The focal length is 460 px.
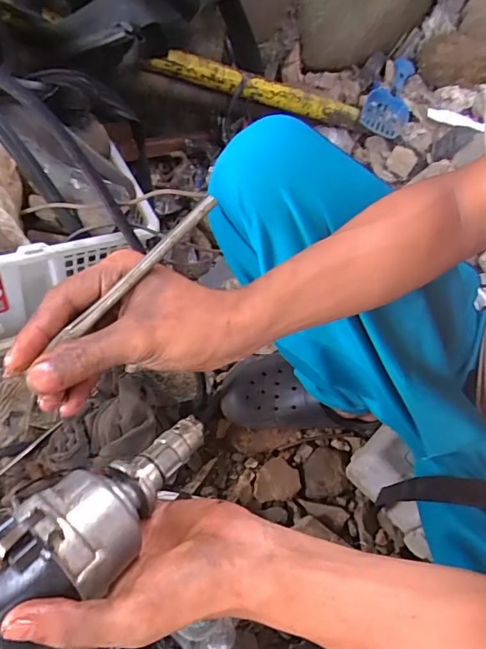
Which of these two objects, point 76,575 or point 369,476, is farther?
point 369,476

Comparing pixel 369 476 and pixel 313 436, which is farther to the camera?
pixel 313 436

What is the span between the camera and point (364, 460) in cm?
61.1

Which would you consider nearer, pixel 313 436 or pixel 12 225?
pixel 12 225

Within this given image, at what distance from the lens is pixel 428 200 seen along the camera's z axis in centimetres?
35.5

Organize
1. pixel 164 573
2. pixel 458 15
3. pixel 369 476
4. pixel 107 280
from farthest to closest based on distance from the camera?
pixel 458 15
pixel 369 476
pixel 107 280
pixel 164 573

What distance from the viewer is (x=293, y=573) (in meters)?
0.263

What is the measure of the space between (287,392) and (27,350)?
49.3cm

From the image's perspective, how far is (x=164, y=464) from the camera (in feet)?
1.029

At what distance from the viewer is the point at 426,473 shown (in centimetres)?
50.1

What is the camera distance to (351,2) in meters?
0.914

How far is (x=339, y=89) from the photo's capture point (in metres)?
1.002

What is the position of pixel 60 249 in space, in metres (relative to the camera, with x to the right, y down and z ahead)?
(-0.212, -0.086, 0.533)

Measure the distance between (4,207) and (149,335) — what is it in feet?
1.316

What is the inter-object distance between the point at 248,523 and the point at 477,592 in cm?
15.3

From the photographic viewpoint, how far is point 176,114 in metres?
0.868

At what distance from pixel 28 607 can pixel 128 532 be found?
0.066 metres

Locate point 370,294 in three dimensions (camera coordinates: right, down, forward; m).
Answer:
(0.097, -0.023, 0.349)

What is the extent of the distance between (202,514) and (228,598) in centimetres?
5.2

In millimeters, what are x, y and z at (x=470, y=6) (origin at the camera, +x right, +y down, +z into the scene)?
(497, -694, 1002)

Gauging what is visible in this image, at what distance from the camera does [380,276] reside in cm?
34.3

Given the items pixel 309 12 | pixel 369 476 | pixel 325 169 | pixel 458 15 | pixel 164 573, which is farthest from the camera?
pixel 458 15

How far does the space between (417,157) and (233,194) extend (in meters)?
0.709
